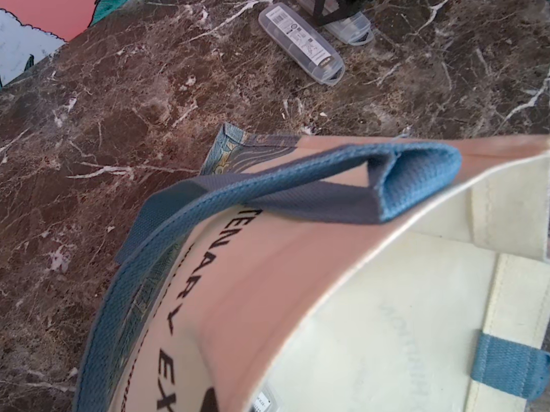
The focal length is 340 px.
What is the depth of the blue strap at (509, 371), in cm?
20.0
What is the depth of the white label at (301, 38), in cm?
47.4
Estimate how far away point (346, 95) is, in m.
0.44
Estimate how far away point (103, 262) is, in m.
0.39
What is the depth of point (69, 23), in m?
0.49
